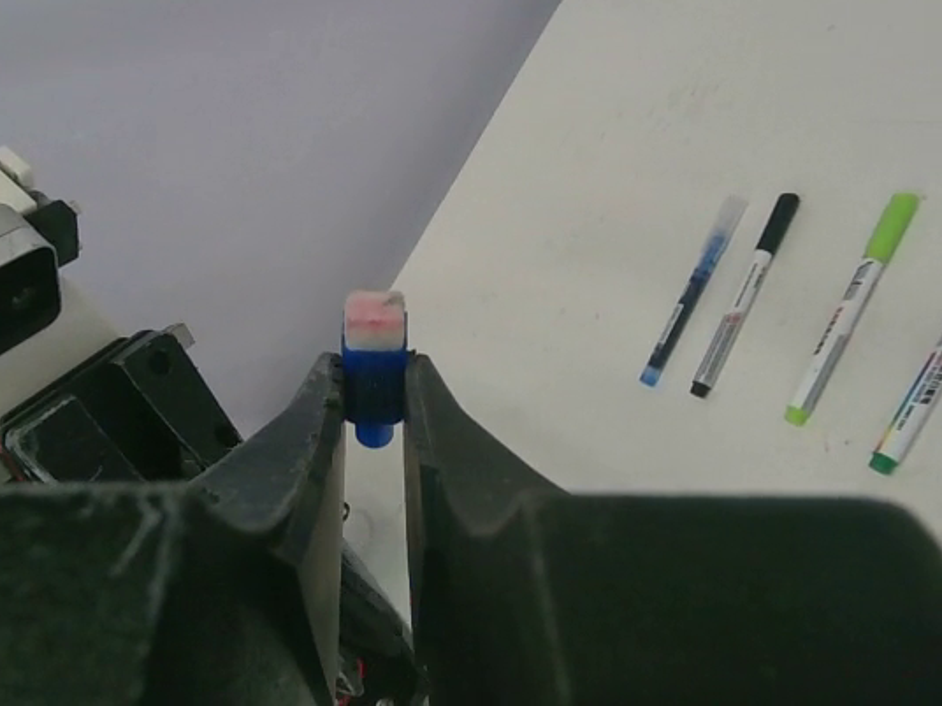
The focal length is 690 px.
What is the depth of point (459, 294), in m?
0.662
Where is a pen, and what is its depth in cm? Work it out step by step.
Position in the image: (786, 206)
Endpoints: (697, 396), (792, 194)
Apparent span = √((792 − 697)² + (396 − 194)²) = 223 px
True span ≈ 14.2 cm
Distance from the camera = focal length × true span ÷ apparent span = 690 × 14.2 ÷ 223 = 43.9 cm
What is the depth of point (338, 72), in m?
0.765
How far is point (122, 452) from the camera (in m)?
0.211
